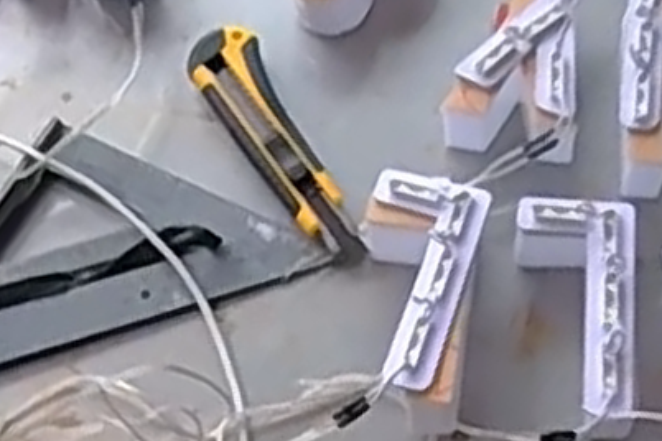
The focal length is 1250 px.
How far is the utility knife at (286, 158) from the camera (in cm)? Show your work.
Edge pixels: (213, 29), (338, 260)
True span parallel to the image plane: about 14.3 cm
Span in the image = sqrt((338 - 213)^2 + (260 - 29)^2) = 263 px
Depth = focal length * true span / span in the image = 1250 * 14.3 / 263 = 68.0 cm
